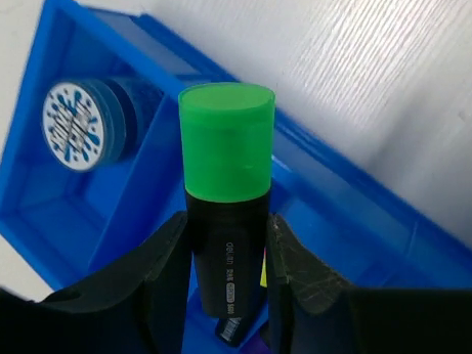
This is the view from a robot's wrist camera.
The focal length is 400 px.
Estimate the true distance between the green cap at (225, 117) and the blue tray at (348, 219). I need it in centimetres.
10
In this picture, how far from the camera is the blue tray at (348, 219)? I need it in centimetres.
19
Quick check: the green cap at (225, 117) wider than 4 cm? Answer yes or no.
no
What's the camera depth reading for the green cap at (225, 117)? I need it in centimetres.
11
